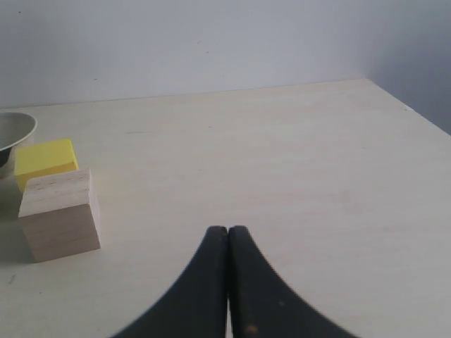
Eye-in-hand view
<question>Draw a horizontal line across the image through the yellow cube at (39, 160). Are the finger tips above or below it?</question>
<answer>Below.</answer>
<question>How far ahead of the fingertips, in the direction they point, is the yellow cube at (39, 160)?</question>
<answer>261 mm.</answer>
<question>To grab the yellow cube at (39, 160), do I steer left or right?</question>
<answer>Left.</answer>
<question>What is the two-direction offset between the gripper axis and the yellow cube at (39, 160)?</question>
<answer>Left: 202 mm, then down: 66 mm.</answer>
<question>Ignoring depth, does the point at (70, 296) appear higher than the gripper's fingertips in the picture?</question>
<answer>No.</answer>
